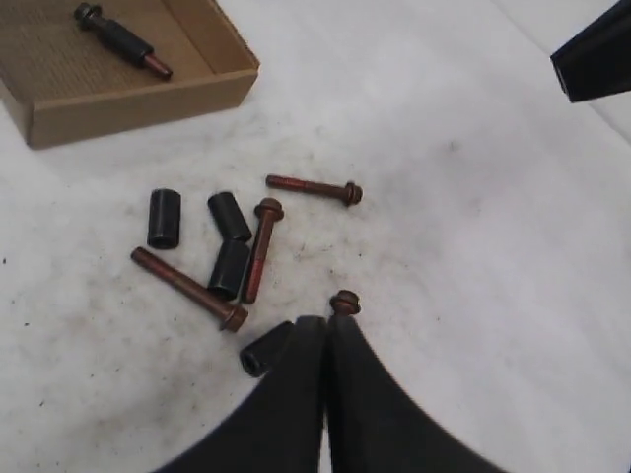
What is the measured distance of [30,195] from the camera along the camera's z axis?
271 millimetres

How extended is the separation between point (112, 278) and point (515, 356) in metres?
0.290

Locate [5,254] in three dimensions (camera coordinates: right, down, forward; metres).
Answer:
(-0.158, 0.020, 0.250)

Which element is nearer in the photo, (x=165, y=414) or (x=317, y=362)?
(x=317, y=362)

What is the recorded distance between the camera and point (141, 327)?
0.854ft

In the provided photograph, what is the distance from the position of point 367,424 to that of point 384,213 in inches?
12.69

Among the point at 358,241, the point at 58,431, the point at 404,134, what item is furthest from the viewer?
the point at 404,134

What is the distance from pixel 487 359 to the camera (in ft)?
1.172

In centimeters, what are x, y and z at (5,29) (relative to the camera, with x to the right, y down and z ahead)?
(-20.3, -12.2, 32.0)

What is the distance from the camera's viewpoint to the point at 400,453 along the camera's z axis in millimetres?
64

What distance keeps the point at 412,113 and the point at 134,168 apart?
0.282 meters

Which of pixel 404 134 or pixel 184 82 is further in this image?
pixel 404 134

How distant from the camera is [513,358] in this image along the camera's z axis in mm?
369

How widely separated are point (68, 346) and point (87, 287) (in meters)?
0.032

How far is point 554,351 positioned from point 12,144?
1.348ft

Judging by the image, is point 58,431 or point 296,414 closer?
point 296,414

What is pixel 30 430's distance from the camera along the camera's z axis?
0.709 feet

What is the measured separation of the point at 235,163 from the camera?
34.9 cm

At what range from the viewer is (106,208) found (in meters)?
0.287

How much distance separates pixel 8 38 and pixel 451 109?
0.397 metres

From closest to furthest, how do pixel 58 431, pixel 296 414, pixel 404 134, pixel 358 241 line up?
pixel 296 414 → pixel 58 431 → pixel 358 241 → pixel 404 134

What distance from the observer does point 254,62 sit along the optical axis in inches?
14.02

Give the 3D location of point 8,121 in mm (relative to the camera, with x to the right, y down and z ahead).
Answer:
(-180, -55, 288)
